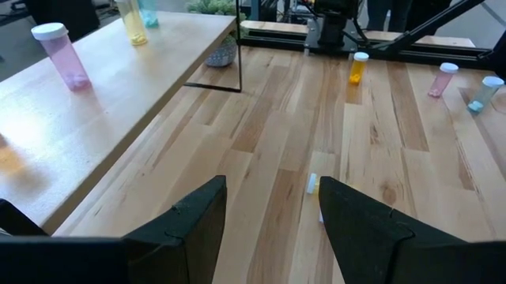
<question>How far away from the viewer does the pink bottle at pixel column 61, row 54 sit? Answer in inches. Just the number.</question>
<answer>9.7</answer>
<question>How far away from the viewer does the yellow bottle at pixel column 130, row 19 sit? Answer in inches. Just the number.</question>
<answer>12.7</answer>
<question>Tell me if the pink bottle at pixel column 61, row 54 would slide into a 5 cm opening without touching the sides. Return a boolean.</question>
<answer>True</answer>
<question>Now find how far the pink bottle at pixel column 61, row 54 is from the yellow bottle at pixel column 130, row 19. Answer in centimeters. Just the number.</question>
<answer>11.0</answer>
